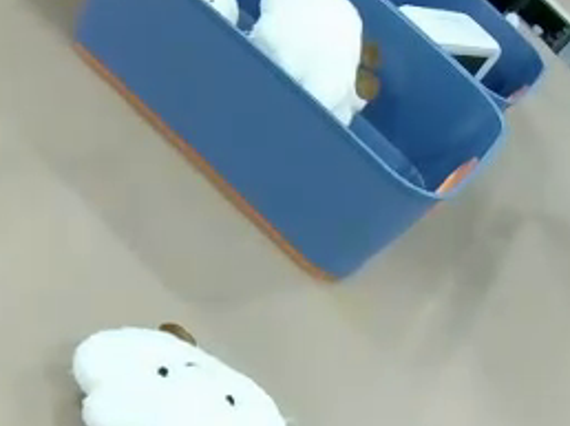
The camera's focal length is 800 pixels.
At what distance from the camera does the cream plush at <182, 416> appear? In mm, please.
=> roughly 319 millimeters
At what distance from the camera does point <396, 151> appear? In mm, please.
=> roughly 643 millimeters
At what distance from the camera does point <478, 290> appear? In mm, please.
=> roughly 595 millimeters
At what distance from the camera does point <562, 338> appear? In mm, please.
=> roughly 619 millimeters
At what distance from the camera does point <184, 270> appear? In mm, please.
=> roughly 441 millimeters
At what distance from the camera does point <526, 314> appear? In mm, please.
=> roughly 612 millimeters
